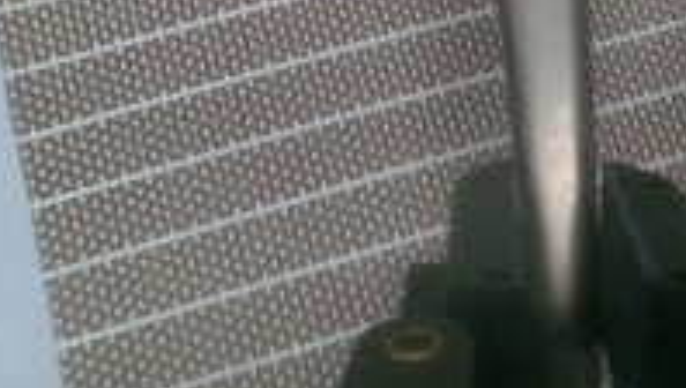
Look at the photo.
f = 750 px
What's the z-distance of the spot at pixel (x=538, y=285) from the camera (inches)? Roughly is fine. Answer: Relative to the camera, the spot at pixel (x=538, y=285) sits at a depth of 4 inches.
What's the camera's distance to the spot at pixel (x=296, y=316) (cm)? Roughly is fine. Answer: Along the camera's viewing axis, the spot at pixel (x=296, y=316) is 13 centimeters out.
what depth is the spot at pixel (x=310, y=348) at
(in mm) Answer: The estimated depth of the spot at pixel (x=310, y=348) from the camera is 133 millimeters.
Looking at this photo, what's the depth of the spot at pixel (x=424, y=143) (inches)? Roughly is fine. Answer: The z-distance from the camera to the spot at pixel (x=424, y=143) is 5 inches.
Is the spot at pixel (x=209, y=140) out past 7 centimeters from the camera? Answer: Yes
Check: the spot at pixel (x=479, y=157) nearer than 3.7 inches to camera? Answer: No
